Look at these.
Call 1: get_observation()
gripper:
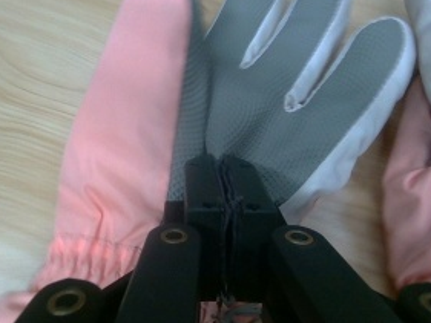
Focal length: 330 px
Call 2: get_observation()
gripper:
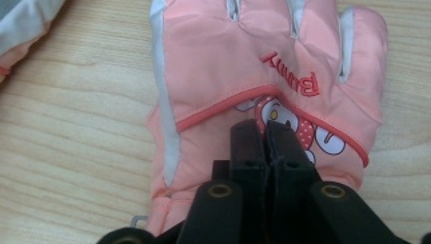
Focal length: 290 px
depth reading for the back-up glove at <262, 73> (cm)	9.9
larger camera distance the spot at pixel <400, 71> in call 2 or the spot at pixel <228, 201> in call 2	spot at pixel <400, 71> in call 2
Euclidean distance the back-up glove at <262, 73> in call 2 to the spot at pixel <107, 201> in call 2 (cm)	9.3
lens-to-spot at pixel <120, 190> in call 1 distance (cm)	12.7
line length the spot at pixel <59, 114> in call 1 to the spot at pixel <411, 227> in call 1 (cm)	16.2
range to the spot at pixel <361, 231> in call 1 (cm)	14.8
